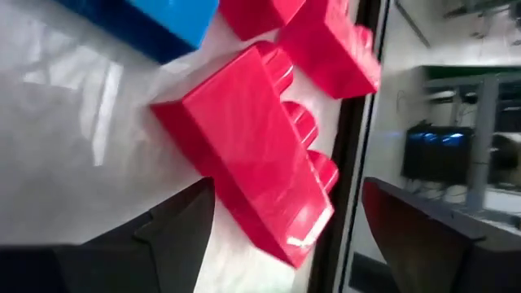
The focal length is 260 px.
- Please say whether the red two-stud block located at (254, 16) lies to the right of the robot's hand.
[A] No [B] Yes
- [A]
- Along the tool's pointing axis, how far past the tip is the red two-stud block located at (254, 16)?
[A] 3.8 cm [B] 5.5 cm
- [A]
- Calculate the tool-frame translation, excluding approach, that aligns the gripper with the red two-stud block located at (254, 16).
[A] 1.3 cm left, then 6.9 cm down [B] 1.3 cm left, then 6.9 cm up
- [B]
